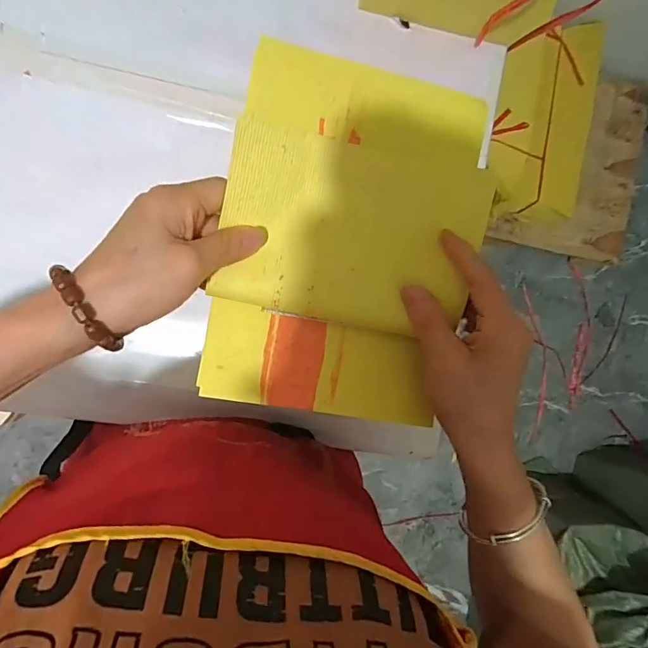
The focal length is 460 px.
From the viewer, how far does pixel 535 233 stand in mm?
1327

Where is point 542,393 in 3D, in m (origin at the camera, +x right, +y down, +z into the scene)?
(0.718, 0.228, 1.500)

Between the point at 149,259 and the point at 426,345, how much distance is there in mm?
163

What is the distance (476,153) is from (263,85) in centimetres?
14.6

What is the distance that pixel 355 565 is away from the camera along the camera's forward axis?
0.207 m

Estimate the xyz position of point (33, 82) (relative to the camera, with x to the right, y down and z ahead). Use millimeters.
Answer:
(-259, -216, 407)

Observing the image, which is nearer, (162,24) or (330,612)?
(330,612)

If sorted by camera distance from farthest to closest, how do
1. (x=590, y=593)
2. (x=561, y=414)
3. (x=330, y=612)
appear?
1. (x=561, y=414)
2. (x=590, y=593)
3. (x=330, y=612)

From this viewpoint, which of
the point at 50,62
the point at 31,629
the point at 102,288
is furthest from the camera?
the point at 50,62

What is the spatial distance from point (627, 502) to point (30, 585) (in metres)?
1.562

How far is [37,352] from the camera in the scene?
0.713 ft

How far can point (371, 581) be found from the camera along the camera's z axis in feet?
0.668

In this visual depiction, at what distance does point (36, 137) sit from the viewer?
410mm

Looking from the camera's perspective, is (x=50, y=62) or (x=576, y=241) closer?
(x=50, y=62)

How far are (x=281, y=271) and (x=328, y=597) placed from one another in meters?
0.173

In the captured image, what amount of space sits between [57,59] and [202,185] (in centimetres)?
28.3

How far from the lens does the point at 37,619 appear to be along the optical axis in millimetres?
159

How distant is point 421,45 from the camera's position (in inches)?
18.48

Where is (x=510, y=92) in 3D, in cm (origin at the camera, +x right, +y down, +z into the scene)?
(40.8, -50.5, 99.2)

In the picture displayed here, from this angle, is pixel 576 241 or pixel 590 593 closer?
pixel 590 593

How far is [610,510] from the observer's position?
1.347m

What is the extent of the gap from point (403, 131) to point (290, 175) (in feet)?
0.288

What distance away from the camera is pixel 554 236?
4.538ft
